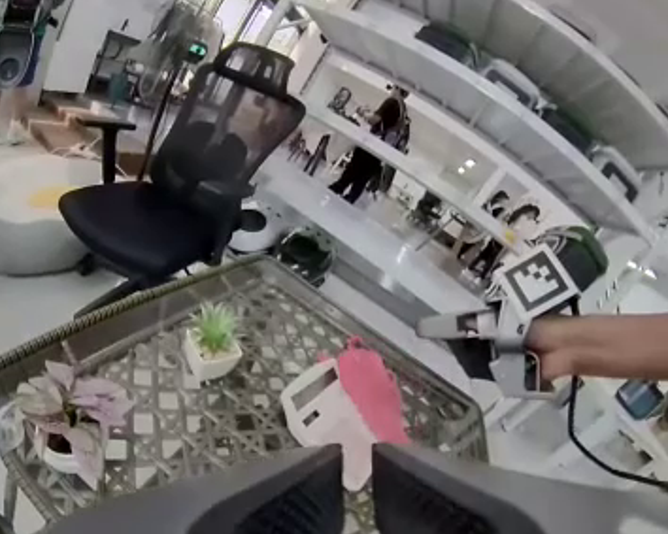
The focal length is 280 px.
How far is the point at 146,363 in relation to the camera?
304 mm

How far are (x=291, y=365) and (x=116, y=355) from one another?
249 millimetres

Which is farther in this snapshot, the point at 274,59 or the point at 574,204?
the point at 574,204

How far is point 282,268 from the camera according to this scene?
65.5 centimetres

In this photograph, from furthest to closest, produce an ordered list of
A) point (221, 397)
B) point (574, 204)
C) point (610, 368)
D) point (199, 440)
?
point (574, 204) > point (221, 397) > point (199, 440) > point (610, 368)

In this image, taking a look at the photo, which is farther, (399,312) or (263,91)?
(399,312)

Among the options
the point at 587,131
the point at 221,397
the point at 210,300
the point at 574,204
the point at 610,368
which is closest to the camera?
the point at 610,368

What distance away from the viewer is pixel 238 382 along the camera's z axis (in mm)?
354

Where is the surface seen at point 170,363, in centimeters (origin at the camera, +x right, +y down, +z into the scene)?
(-20.9, 11.6, 32.3)

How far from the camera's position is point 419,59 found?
1.021m

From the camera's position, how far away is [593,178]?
0.848m

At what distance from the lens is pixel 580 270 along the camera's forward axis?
38.68 inches

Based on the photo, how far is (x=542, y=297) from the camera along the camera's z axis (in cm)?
23.9

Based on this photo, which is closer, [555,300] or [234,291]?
[555,300]

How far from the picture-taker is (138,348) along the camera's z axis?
31.4 cm

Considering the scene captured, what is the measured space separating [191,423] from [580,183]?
1556 millimetres

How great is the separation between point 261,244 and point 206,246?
0.539 m

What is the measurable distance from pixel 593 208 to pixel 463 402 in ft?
4.400

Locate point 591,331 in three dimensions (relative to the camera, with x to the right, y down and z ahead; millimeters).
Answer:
(259, 57, 216)

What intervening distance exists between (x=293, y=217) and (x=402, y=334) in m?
0.995

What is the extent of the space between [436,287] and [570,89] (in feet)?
4.137

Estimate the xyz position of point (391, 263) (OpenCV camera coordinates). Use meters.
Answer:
(0.269, -0.021, 1.317)

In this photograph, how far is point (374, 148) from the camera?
1.125m
